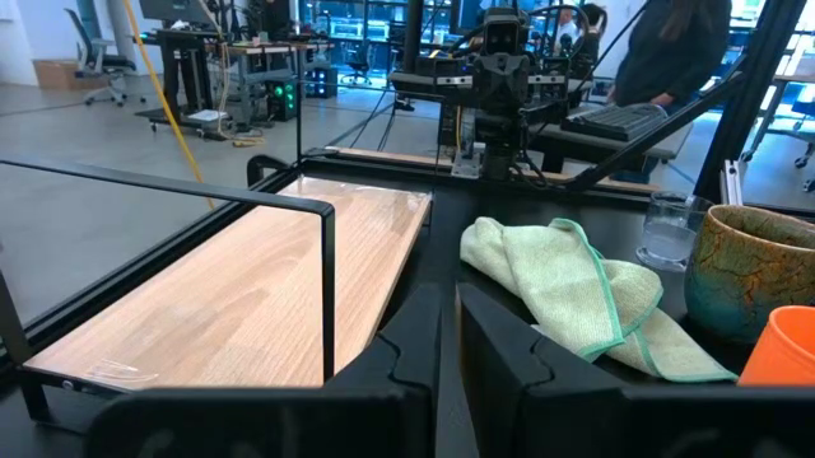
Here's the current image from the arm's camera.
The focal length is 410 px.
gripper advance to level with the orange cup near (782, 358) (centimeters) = 12
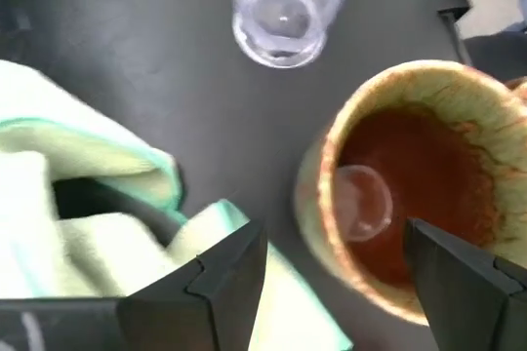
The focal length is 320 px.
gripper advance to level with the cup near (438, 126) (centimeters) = 6
